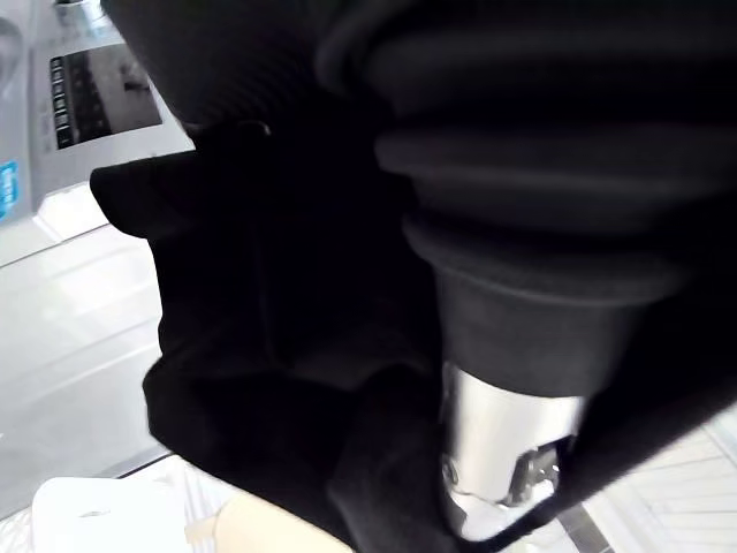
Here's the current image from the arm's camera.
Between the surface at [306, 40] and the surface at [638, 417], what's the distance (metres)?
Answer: I'd say 0.097 m.
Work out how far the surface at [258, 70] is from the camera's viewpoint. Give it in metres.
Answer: Its depth is about 0.072 m.
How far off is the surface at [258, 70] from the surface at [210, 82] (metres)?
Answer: Straight line: 0.011 m.
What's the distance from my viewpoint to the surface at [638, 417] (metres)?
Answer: That's 0.070 m.
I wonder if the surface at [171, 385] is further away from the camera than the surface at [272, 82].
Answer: yes
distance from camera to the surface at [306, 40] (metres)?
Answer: Close to 0.064 m.
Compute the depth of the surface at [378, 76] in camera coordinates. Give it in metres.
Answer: About 0.062 m from the camera.
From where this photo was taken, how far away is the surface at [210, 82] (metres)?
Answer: Looks like 0.073 m.
